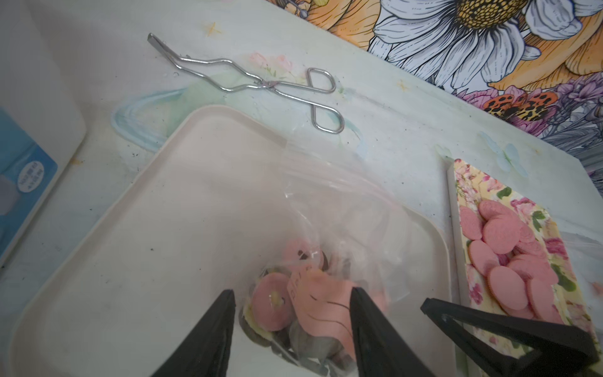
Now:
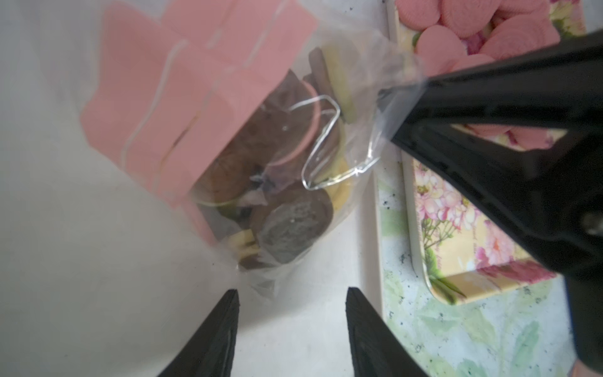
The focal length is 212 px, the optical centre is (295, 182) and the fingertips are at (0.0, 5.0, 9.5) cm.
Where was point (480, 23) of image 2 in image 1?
[506, 249]
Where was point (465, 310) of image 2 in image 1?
out of view
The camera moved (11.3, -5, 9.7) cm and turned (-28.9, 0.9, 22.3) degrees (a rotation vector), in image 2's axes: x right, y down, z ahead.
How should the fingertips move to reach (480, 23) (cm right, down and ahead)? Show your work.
Match in image 1: (506, 249)
Lens distortion: small, but non-square pixels can throw off triangulation
Depth ~ 16.1 cm
Right of the camera ~ 14.2 cm
Down from the camera ~ -11.3 cm
From the fingertips = (right, down, depth) - fingertips = (14.2, -11.3, 16.1) - (0.0, 5.0, 9.5) = (14.2, -16.3, 6.6) cm
Is that point where the fingertips would close? no
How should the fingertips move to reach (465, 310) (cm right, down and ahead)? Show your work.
Match in image 1: out of view, so can't triangulate
Depth ~ 15.6 cm
Right of the camera ~ 12.6 cm
Down from the camera ~ 8.9 cm
From the fingertips = (right, down, depth) - fingertips = (12.6, 8.9, 15.6) - (0.0, 5.0, 9.5) = (12.6, 3.9, 6.1) cm
Is that point where the fingertips would close? no
